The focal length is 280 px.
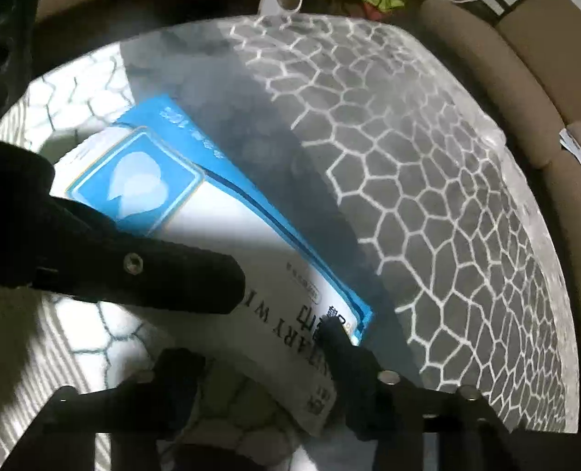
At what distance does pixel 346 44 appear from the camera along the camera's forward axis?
0.765 ft

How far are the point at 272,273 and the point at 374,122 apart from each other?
15.1 centimetres

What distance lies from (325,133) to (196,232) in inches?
4.59

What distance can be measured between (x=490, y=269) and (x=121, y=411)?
251mm

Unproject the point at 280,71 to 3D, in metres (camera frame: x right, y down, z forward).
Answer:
(-0.005, -0.126, 0.191)

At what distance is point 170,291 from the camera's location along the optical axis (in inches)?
2.55

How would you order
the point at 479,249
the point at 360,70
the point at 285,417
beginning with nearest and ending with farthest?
the point at 285,417 < the point at 479,249 < the point at 360,70

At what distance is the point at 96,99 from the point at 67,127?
28 millimetres

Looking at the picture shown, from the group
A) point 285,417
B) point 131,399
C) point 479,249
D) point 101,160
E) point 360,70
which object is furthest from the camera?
point 360,70

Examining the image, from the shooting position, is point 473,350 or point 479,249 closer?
point 473,350

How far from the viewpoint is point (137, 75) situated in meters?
0.158

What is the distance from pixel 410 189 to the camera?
18.6cm

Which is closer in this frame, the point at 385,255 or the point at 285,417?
the point at 285,417

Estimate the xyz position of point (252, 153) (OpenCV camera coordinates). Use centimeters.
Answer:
(-2.1, -4.8, 16.0)

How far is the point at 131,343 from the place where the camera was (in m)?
0.109

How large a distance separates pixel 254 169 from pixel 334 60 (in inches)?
5.80

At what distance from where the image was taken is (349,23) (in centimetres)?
25.7

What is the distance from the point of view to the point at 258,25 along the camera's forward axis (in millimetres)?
211

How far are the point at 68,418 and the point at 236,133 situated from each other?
0.162 meters

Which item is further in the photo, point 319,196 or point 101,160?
point 319,196

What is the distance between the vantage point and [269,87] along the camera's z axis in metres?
0.182

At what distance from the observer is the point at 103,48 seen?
0.525 feet

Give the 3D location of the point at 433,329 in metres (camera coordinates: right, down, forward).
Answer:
(0.092, 0.058, 0.157)
